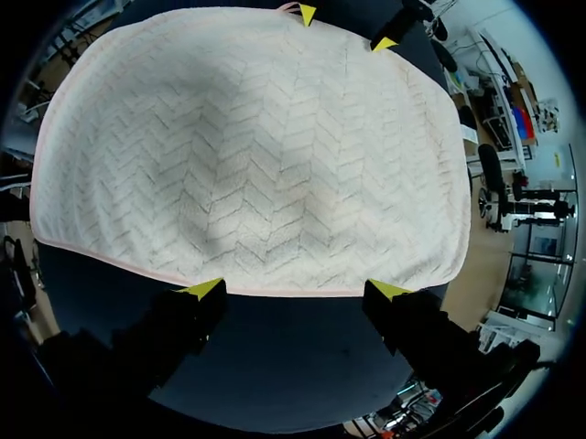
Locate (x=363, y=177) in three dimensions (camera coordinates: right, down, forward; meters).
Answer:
(0.065, -0.039, 0.181)

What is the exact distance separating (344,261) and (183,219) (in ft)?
0.493

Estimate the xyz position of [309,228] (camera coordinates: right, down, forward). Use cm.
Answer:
(1.0, 1.0, 16.7)

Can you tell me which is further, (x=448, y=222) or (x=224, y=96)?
(x=448, y=222)

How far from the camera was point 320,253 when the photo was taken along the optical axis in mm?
169

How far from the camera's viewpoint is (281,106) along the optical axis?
0.163m

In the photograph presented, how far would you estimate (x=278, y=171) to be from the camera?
0.161 metres

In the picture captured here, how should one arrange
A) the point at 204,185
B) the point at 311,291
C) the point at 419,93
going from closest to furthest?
the point at 204,185, the point at 311,291, the point at 419,93

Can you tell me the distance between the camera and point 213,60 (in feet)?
0.472

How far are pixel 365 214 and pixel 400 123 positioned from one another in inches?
5.25

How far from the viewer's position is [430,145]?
0.210m

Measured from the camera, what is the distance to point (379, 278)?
0.186 m

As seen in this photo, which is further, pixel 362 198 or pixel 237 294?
pixel 362 198

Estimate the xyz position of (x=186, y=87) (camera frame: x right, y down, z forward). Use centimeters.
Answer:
(-11.4, -13.3, 14.0)

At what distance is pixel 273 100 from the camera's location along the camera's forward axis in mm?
161

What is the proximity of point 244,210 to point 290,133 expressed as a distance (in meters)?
0.081

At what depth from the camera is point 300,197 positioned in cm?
16.5

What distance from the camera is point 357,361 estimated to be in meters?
0.197

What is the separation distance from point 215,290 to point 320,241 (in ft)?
0.339

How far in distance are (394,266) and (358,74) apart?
0.768 feet

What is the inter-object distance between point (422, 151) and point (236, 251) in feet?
0.823

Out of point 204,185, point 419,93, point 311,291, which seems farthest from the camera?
point 419,93

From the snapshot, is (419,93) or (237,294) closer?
(237,294)
